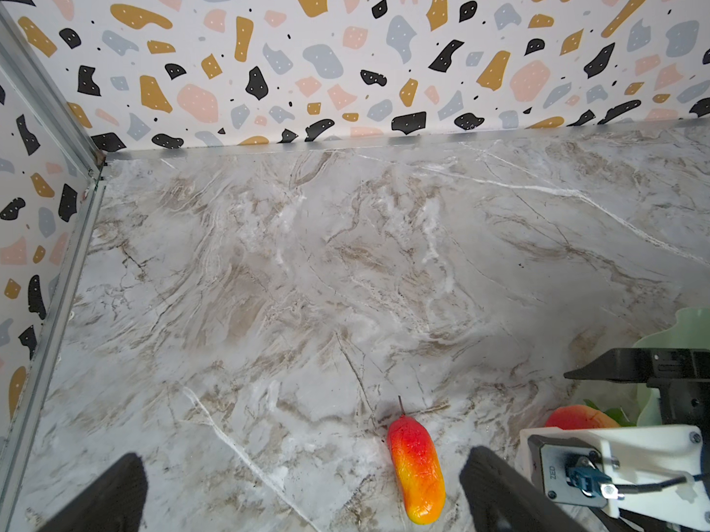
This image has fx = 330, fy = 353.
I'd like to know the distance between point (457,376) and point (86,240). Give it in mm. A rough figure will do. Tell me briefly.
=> 504 millimetres or so.
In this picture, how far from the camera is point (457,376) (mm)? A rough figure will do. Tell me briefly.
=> 377 millimetres.
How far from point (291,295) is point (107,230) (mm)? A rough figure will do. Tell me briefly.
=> 278 millimetres or so.
